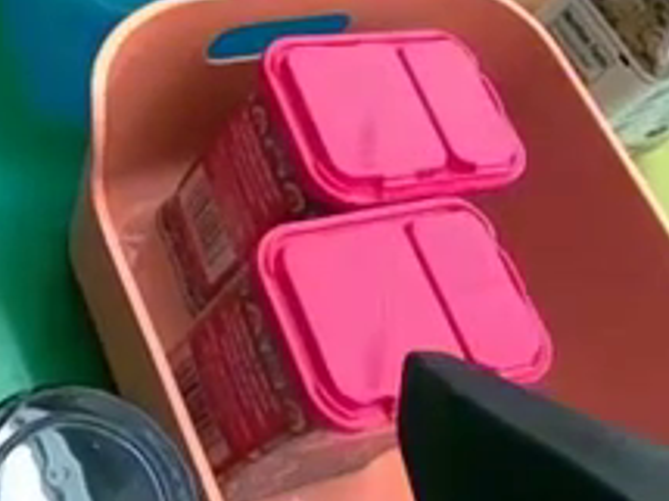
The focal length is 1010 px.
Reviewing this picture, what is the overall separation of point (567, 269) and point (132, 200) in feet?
0.421

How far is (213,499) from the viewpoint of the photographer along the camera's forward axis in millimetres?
228

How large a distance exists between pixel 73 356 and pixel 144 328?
0.054 metres

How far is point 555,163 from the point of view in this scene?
1.026 ft

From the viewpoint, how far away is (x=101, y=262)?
10.01 inches

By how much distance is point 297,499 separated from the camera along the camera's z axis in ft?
0.961

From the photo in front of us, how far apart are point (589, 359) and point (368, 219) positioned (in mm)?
105

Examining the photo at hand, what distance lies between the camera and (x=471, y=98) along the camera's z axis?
0.898ft

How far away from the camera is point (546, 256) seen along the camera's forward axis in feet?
1.052

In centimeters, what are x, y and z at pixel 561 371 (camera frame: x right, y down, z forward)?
(6.4, 3.5, 32.3)

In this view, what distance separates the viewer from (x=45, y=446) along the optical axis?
0.512 feet

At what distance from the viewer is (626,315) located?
0.306m

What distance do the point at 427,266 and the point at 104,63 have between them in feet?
0.287

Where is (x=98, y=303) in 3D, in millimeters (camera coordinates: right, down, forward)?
(-64, 14, 269)

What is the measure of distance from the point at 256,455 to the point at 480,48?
0.471ft

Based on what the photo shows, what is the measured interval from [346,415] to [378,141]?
7.0cm

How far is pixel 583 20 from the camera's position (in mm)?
338

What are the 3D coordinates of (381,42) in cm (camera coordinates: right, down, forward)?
(1.1, -5.4, 27.2)
